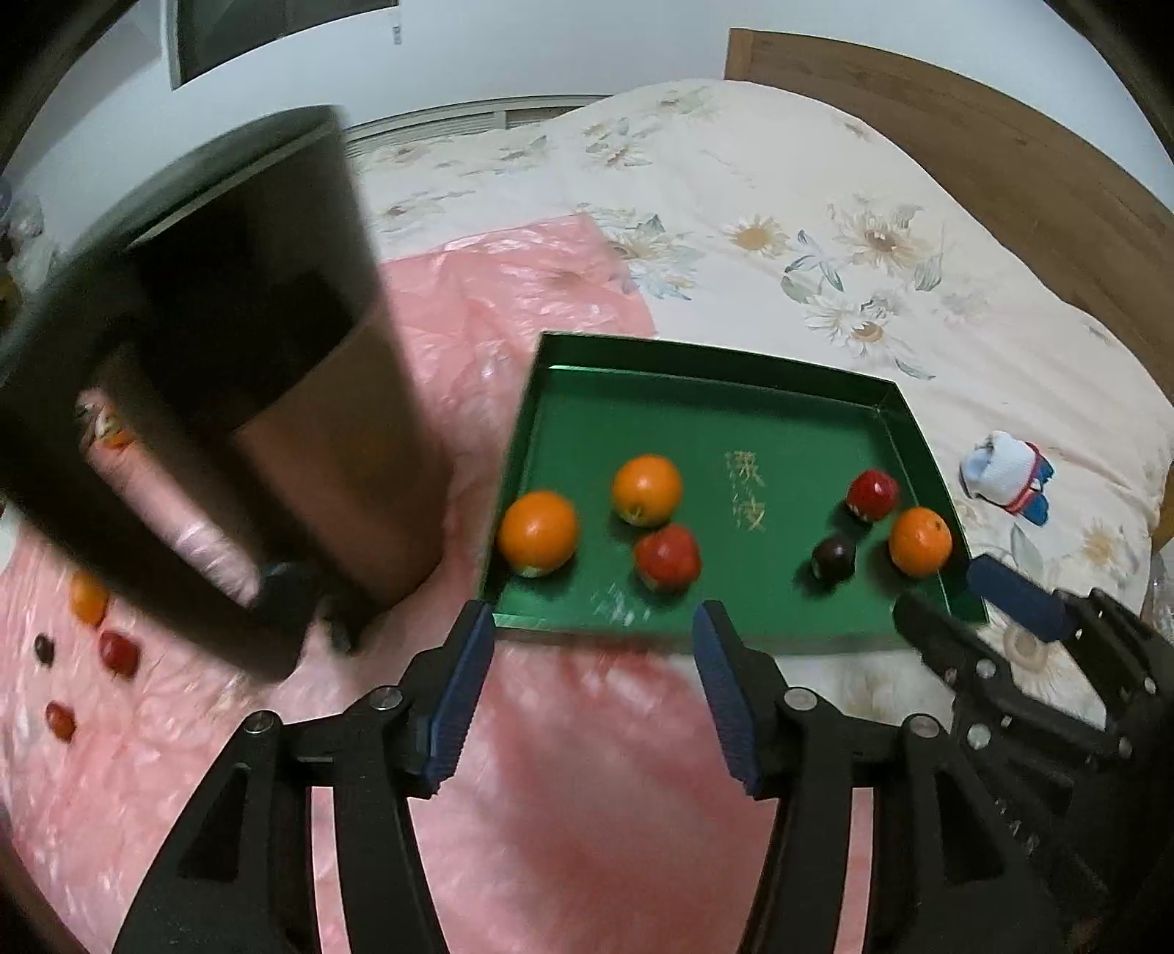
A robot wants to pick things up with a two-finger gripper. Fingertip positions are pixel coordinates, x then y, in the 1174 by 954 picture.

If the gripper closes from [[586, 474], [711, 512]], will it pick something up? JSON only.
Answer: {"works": true}

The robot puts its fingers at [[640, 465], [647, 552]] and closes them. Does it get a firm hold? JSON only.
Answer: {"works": false, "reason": "blocked"}

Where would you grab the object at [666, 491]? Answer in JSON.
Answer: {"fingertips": [[594, 495], [693, 518]]}

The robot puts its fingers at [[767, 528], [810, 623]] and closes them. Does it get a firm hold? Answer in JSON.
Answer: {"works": false, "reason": "misses"}

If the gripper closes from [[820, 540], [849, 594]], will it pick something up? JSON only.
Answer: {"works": true}

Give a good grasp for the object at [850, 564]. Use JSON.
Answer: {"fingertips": [[796, 545], [864, 591]]}

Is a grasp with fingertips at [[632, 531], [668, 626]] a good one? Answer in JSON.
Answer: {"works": false, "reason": "blocked"}

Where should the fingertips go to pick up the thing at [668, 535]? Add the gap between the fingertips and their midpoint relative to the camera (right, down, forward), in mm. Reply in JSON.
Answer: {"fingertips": [[613, 552], [712, 591]], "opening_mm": 57, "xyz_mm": [39, 41, 233]}

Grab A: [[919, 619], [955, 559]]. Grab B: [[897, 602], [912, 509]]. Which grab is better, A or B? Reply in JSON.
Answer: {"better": "B", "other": "slips"}

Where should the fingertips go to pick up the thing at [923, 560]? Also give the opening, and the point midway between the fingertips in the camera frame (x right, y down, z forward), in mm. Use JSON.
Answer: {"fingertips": [[903, 509], [916, 602]], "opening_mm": 71, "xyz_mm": [210, 38, 238]}

